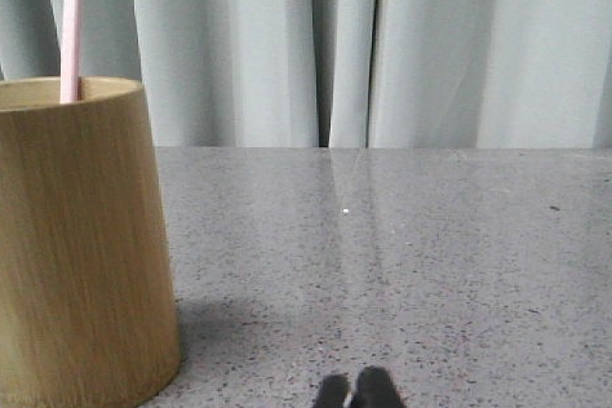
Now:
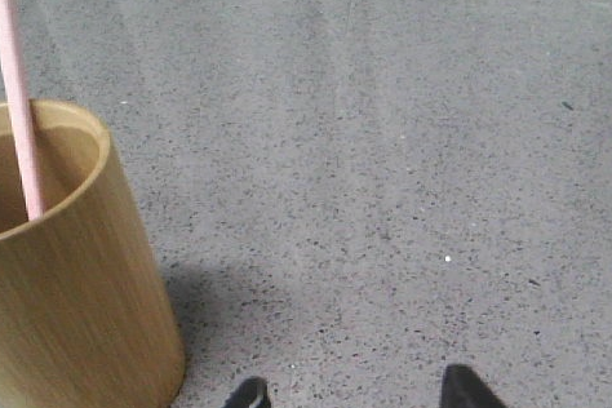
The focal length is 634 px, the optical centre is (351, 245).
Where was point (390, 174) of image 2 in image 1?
[390, 246]
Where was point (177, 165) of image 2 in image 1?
[191, 241]
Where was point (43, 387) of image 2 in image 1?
[40, 307]
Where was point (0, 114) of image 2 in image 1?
[51, 87]
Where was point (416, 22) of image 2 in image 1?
[414, 164]
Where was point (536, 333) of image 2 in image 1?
[538, 344]
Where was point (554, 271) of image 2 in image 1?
[553, 304]
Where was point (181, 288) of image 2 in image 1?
[182, 314]
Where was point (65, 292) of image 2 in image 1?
[82, 187]
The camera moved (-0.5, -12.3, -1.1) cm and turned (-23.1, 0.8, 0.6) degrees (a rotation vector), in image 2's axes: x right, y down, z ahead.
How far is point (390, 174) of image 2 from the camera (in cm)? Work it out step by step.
In image 1: (390, 246)
Lens distortion: small
Without the rotation = (390, 246) rotated by (23.1, -0.8, -0.6) degrees = (383, -25)
Shift in y = -25 - 174 = -199 px
Pixels from centre = -25 - 245 = -270 px
Depth = (focal length · move down - pixels from centre · move ahead) / shift = (634 · (-12.3) - (-270) · (-1.1)) / (-199) = (-7798.2 - 297) / (-199) = -8095.2 / (-199) = 40.7 cm
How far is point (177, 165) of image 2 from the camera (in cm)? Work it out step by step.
In image 1: (191, 241)
Lens distortion: small
Without the rotation = (191, 241) rotated by (23.1, -0.8, -0.6) degrees = (165, -29)
Shift in y = -29 - 165 = -194 px
Pixels from centre = -29 - 245 = -274 px
Depth = (focal length · move down - pixels from centre · move ahead) / shift = (634 · (-12.3) - (-274) · (-1.1)) / (-194) = (-7798.2 - 301.4) / (-194) = -8099.6 / (-194) = 41.8 cm
